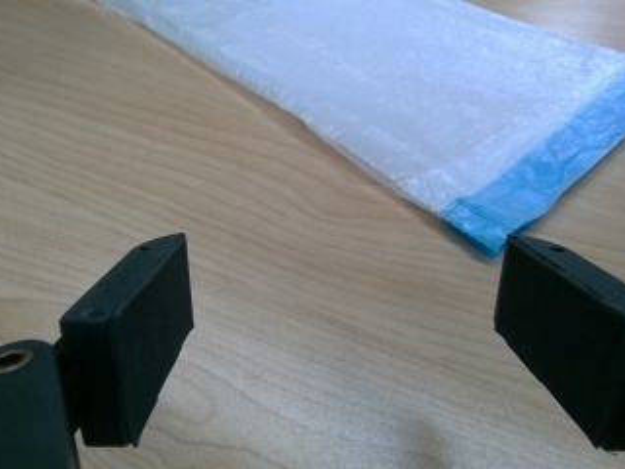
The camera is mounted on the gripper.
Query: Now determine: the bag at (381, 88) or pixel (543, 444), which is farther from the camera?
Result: the bag at (381, 88)
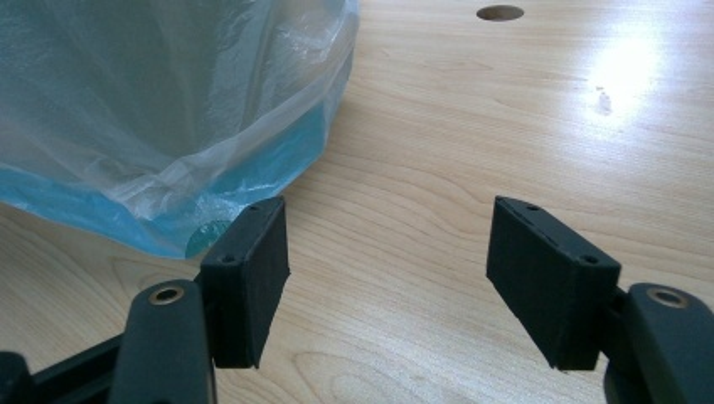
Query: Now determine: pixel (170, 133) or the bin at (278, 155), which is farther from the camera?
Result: the bin at (278, 155)
